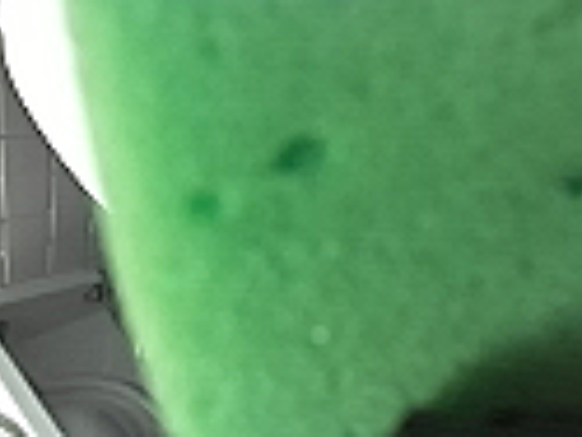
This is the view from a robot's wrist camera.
- which of the spot at pixel (16, 146) and the spot at pixel (118, 383) does the camera see from farther away
- The spot at pixel (118, 383)
- Find which of the spot at pixel (25, 332) and the spot at pixel (2, 374) lies farther from the camera.
- The spot at pixel (25, 332)
- Please report the distance between the lens and the spot at pixel (25, 327). A rough figure will do.
- 32 inches
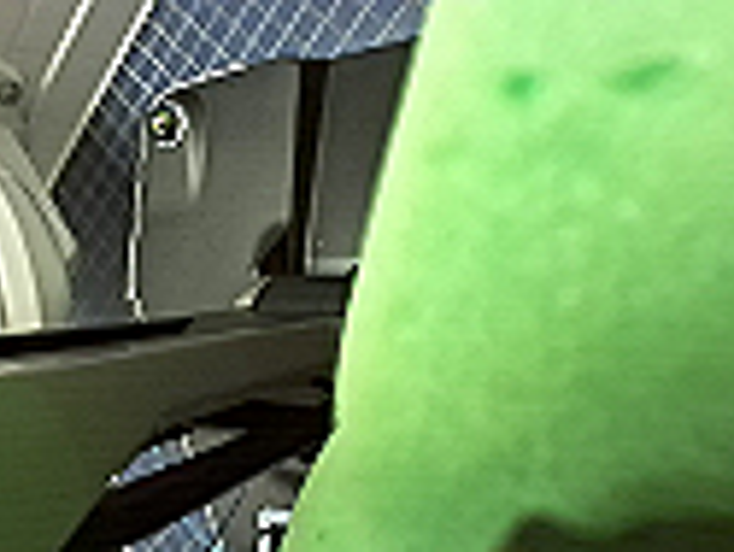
- which of the spot at pixel (167, 267) and the spot at pixel (190, 55) does the camera see from farther away
- The spot at pixel (190, 55)
- Find which of the spot at pixel (320, 73) and the spot at pixel (108, 214) lies farther from the camera.
- The spot at pixel (108, 214)
- Please report the distance between the lens and the spot at pixel (296, 267). A rough figure will do.
- 20 inches
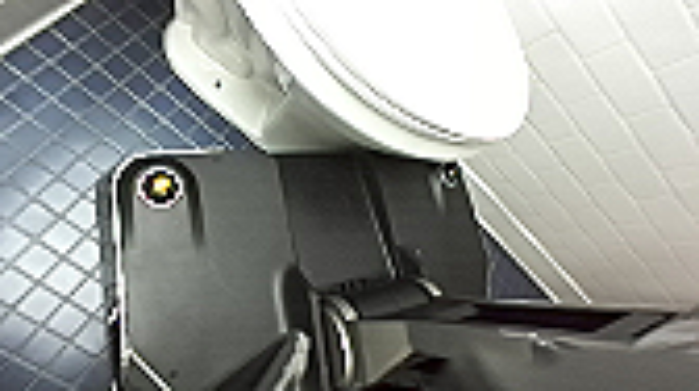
- which of the lid near (418, 51) and the toilet near (260, 97) does the camera see from farther away
- The toilet
- Find which of the spot at pixel (376, 214) and the spot at pixel (459, 35) lies farther from the camera.
- The spot at pixel (376, 214)
- Please report the distance between the lens and the spot at pixel (301, 85). A rough figure will do.
- 20 inches
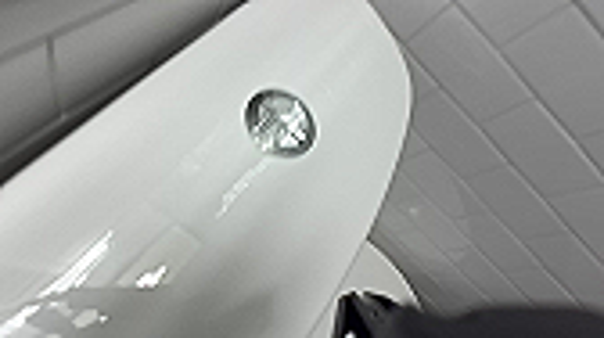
- which of the shiny button near (282, 120) and the spot at pixel (519, 91) does the camera see from farther away
- The spot at pixel (519, 91)
- Find which of the spot at pixel (429, 275) and the spot at pixel (264, 231) lies farther from the camera.
- The spot at pixel (429, 275)
- Please report the distance between the lens and the spot at pixel (555, 156). A rough figure will do.
- 16 inches
